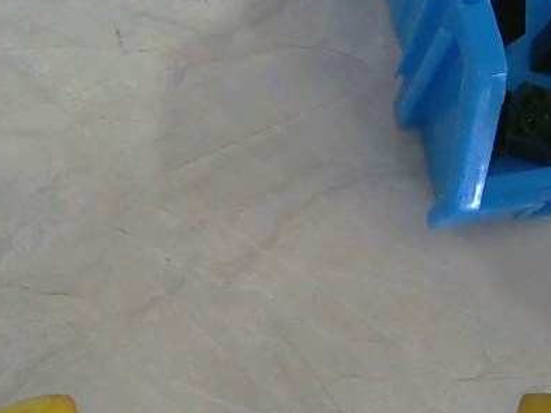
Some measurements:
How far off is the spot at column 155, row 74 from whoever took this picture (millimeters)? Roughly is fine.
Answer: about 301 millimetres
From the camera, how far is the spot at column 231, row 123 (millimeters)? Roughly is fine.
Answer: about 294 millimetres
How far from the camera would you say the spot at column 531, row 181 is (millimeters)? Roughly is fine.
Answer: about 230 millimetres
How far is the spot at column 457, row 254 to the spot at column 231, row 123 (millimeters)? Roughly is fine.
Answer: about 135 millimetres
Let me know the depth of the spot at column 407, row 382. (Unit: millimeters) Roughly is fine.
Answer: about 262 millimetres
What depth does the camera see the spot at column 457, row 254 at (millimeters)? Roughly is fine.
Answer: about 276 millimetres
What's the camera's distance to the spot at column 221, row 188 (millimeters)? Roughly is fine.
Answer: about 286 millimetres
